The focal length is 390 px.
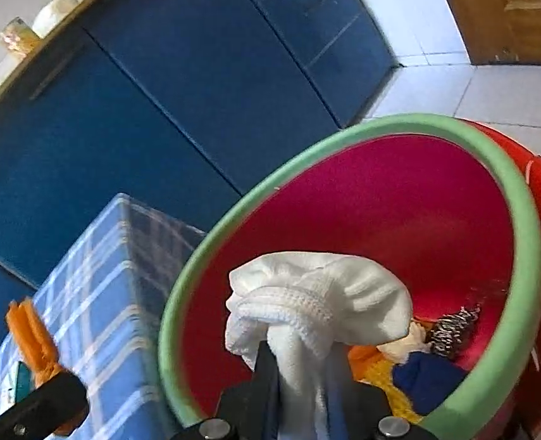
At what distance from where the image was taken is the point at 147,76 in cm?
78.1

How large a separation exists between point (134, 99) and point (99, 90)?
82 millimetres

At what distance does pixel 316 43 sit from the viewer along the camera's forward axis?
3.448 ft

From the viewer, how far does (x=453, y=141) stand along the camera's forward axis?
218 millimetres

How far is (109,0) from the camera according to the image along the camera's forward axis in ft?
2.243

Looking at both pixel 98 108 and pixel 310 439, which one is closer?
pixel 310 439

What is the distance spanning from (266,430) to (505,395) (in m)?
0.117

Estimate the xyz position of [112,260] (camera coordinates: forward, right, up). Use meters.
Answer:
(0.362, -0.157, -0.037)

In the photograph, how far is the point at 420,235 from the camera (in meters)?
0.319

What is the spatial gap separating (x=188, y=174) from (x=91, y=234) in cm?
45.2

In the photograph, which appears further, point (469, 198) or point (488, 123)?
point (488, 123)

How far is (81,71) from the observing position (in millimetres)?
689

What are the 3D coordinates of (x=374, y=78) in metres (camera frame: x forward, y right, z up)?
(1.231, 0.346, 0.485)

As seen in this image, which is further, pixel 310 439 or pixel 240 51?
pixel 240 51

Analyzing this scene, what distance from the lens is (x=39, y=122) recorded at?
0.655m

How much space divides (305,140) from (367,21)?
19.75 inches

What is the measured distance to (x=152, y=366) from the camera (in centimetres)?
23.6
